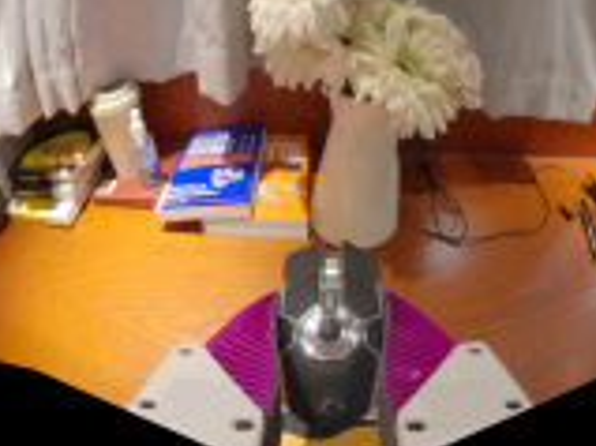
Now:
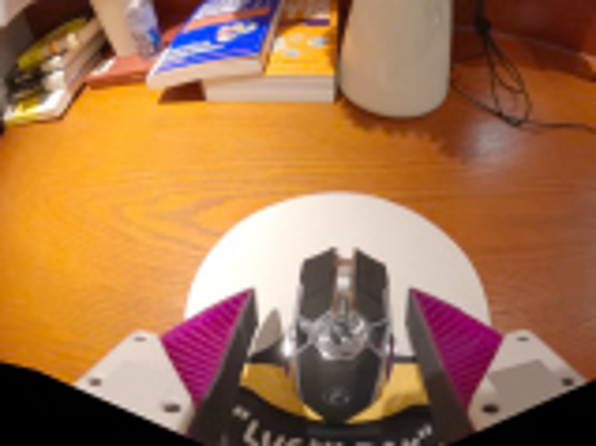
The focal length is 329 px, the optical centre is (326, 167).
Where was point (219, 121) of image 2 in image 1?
[217, 253]
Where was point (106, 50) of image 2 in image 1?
[107, 168]
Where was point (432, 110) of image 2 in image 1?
[385, 241]
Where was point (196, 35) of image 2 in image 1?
[193, 175]
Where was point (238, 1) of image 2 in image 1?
[224, 141]
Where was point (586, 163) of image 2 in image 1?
[518, 264]
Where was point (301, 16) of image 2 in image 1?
[278, 160]
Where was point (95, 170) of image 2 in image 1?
[114, 284]
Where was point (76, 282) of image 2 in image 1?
[110, 374]
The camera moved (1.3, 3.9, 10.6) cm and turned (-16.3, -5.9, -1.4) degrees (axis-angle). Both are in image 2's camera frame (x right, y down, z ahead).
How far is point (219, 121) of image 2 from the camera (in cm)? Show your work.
In image 1: (217, 253)
Lens distortion: too large to triangulate
Estimated depth ≈ 34.7 cm
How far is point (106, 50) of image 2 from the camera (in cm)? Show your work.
In image 1: (107, 168)
Lens distortion: too large to triangulate
Estimated depth ≈ 43.1 cm
